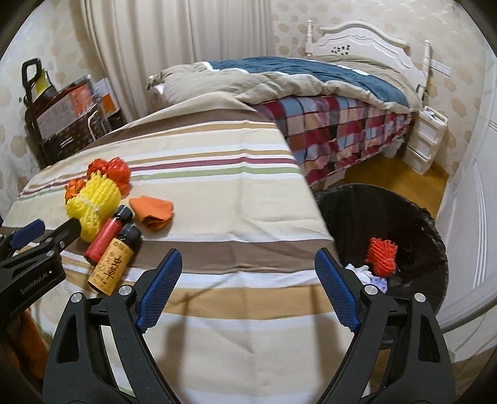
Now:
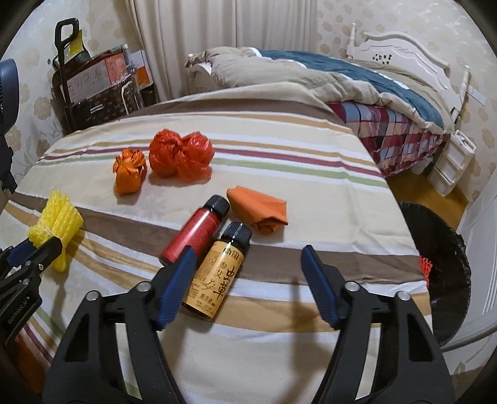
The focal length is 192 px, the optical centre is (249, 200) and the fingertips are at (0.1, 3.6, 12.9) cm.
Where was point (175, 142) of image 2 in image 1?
[101, 168]
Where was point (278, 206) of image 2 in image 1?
[165, 207]
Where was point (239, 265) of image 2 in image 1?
[129, 256]
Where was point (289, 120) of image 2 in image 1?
[207, 129]
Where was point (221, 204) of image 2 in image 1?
[124, 212]
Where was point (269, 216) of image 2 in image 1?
[147, 215]
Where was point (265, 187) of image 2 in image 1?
[169, 193]
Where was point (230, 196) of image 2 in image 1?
[131, 204]
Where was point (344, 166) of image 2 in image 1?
[248, 160]
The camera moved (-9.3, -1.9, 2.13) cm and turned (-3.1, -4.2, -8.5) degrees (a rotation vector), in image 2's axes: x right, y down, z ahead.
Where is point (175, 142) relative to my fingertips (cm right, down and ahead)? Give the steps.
Same point in image 1: (101, 168)
Lens distortion: too large to triangulate
Depth ~ 18.3 cm
Right of the camera ~ -7.7 cm
Down from the camera ~ -6.1 cm
Offset = (right, down, depth) - fingertips = (-7.7, -6.1, 18.3) - (0.1, 3.6, 12.9) = (-7.8, -9.7, 5.4) cm
Between the fingers? no
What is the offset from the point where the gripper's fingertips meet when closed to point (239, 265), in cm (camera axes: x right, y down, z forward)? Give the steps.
Same point in image 1: (129, 256)
Lens distortion: too large to triangulate
Depth ~ 12.4 cm
Right of the camera ~ -0.7 cm
Down from the camera ~ 4.4 cm
Offset = (right, down, depth) - fingertips = (-0.7, 4.4, 12.4) - (0.1, 3.6, 12.9) = (-0.8, 0.8, -0.5) cm
Between the fingers? yes
